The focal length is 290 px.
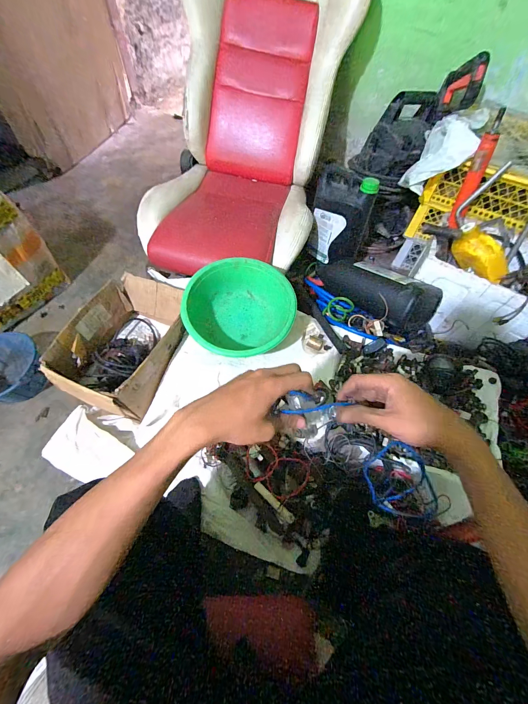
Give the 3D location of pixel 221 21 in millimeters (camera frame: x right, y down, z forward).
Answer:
(-124, -952, 834)

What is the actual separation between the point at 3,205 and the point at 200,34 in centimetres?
73.1

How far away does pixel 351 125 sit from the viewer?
3.603 feet

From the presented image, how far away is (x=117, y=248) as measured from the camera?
112.6cm

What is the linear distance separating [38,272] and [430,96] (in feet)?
4.218

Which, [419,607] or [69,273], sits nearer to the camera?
[419,607]

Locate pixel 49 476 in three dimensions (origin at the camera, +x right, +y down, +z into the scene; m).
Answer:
(-0.522, 0.301, 0.704)

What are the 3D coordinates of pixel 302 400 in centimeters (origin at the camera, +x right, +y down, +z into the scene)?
(4.4, 5.6, 33.5)

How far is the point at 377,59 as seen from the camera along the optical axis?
0.942 metres

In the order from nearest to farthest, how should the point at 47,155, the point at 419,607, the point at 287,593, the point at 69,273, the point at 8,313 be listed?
the point at 419,607 < the point at 287,593 < the point at 8,313 < the point at 69,273 < the point at 47,155

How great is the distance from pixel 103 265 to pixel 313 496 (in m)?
1.037

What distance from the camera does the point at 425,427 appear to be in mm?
296

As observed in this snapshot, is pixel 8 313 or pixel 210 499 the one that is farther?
pixel 8 313

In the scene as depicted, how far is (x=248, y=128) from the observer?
3.212 ft

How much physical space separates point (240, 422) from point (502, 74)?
4.073 feet

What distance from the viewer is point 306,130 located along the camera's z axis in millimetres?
922

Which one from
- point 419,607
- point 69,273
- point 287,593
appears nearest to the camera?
point 419,607

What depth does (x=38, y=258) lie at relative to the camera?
863 mm

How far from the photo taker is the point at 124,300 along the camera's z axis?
0.796 metres

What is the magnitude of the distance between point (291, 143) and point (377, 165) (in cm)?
31.7

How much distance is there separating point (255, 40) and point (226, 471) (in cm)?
122.9

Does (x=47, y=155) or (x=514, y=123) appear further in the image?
(x=47, y=155)

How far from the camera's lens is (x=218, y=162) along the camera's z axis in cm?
102.5
